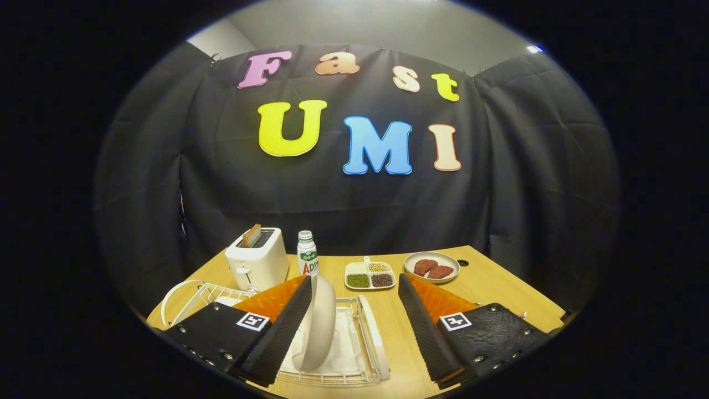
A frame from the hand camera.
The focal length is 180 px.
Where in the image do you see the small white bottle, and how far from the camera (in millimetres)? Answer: [308, 255], 405 millimeters
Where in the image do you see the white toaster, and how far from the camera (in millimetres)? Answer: [258, 263], 338 millimeters
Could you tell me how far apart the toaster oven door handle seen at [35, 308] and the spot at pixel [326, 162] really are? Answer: The camera can't see the toaster oven door handle from here.
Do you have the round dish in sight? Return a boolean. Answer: true
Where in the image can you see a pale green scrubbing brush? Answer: I don't see any pale green scrubbing brush in this image.
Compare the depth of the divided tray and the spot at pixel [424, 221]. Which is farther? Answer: The farther one is the spot at pixel [424, 221].
